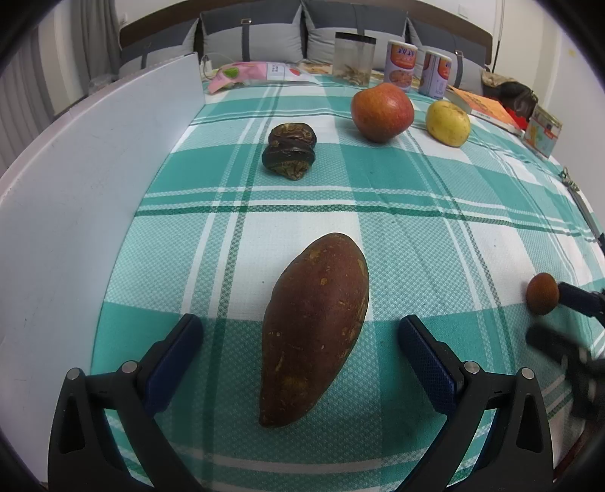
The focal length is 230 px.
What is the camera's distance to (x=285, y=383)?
7.2 cm

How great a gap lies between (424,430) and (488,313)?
0.082m

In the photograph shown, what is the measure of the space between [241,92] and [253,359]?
426 mm

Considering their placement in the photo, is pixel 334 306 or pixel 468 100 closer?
pixel 334 306

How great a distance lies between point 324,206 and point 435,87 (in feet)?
1.592

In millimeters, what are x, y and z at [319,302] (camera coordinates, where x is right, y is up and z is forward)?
(7, -18, 78)

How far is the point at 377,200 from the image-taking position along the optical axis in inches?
6.45

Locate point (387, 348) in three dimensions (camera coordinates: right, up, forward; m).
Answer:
(0.043, -0.048, 0.102)

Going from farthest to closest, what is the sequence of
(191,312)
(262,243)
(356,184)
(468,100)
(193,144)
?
(468,100), (193,144), (356,184), (262,243), (191,312)

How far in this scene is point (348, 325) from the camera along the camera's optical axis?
78mm

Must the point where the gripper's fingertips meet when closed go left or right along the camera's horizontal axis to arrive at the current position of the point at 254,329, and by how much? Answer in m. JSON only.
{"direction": "left", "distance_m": 0.022}

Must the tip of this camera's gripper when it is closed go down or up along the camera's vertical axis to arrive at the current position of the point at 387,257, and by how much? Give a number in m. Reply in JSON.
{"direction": "up", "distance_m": 0.031}

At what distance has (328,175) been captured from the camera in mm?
182

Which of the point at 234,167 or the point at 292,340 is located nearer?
the point at 292,340

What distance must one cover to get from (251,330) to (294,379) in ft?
0.144

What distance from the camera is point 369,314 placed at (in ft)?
0.371

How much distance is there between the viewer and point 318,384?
0.240 feet

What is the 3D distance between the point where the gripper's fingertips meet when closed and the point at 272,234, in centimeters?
4.9

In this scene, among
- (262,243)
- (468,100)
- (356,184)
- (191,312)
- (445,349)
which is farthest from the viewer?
(468,100)

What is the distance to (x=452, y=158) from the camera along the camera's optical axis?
21.3cm

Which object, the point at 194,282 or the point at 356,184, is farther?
the point at 356,184

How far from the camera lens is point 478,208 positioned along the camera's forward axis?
164 mm

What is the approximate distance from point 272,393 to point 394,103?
0.782 ft

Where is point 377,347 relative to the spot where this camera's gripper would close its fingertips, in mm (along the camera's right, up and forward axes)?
(38, -13, -28)

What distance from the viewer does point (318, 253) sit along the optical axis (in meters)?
0.091

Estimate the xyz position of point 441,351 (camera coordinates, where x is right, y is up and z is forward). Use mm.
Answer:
(55, -39, 73)

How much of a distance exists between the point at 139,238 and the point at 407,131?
1.015 ft
